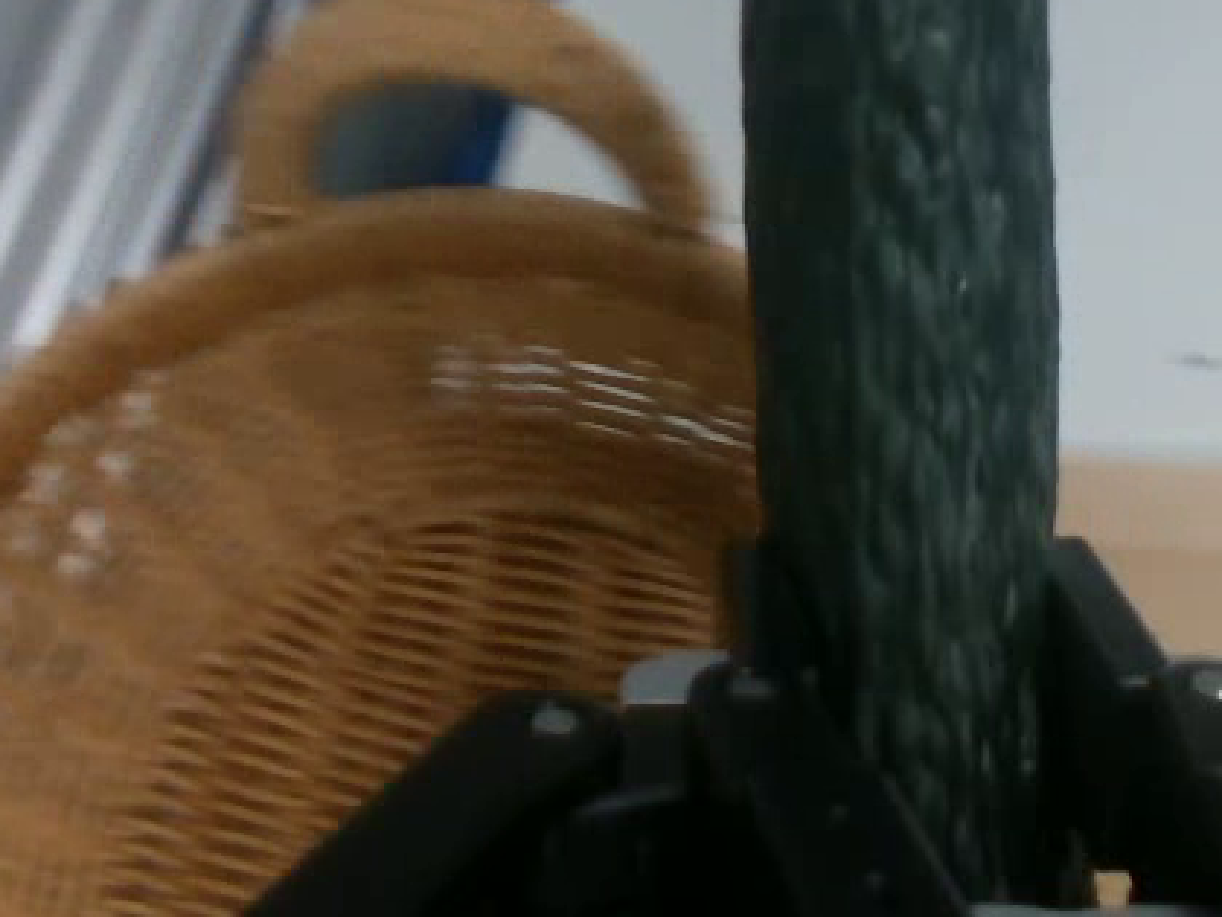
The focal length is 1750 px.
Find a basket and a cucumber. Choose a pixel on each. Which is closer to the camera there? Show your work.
Basket: at (240, 580), depth ≈ 38.0 cm
Cucumber: at (900, 202), depth ≈ 14.5 cm
Depths: 14.5 < 38.0
Closer: cucumber
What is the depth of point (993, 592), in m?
0.15
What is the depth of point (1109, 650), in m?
0.14
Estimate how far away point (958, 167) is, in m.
0.15
